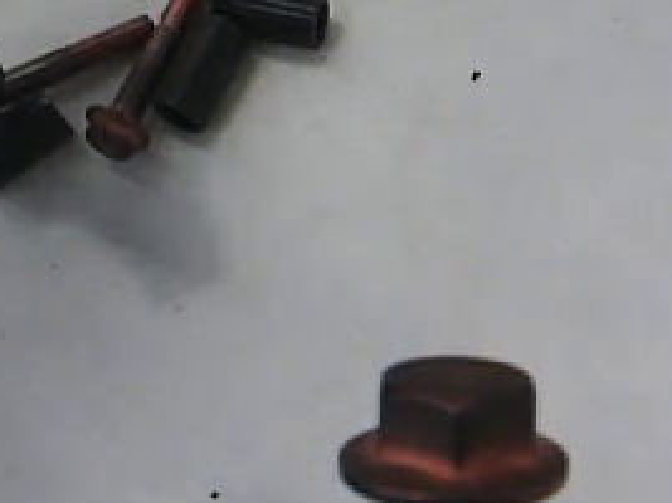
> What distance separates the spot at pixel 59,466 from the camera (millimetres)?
355
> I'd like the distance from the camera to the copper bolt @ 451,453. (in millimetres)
99
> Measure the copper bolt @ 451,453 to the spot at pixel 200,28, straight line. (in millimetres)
302
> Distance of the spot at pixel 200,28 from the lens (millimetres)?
385
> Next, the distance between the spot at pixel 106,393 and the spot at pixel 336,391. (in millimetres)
66
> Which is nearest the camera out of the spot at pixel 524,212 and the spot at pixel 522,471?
spot at pixel 522,471
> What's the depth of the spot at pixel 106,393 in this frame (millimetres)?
361
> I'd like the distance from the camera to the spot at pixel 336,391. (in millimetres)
353
